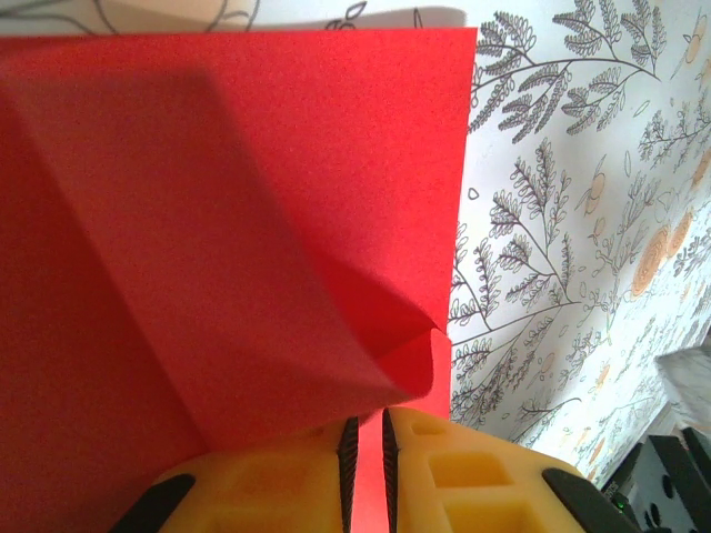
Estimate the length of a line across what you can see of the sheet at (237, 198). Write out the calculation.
True size ≈ 6.1 cm
Opposite edges: (237, 32), (237, 449)
Size in the image = 449 − 32 = 417 px
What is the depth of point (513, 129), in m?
0.096
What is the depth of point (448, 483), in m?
0.072
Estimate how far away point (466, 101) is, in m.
0.081
